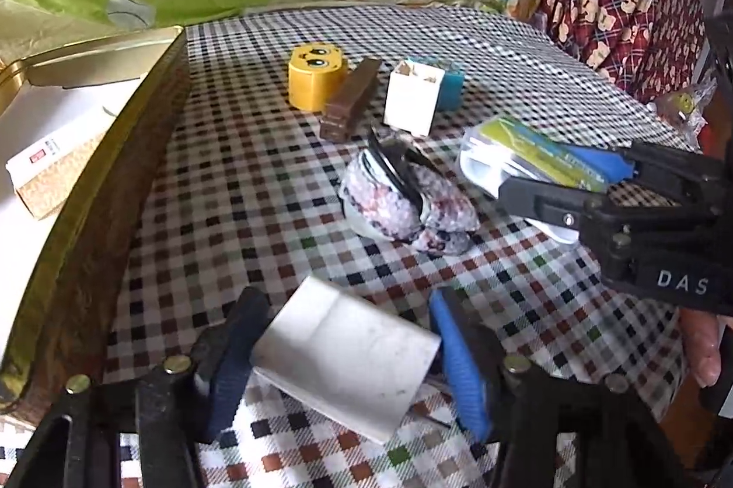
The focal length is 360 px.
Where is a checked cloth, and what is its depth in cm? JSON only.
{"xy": [242, 203], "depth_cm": 17.4}
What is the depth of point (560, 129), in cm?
27.5
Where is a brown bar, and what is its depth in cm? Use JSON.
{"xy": [356, 93], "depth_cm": 22.4}
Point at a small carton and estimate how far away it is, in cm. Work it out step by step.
Pixel: (414, 85)
Opposite edges: (387, 91), (436, 104)
Size in the image = √((436 − 387)² + (104 − 91)²) = 51 px
True size ≈ 3.2 cm
Distance = focal length × true size / size in the image = 360 × 3.2 / 51 = 22.6 cm
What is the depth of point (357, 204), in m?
0.157
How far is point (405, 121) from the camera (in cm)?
22.8
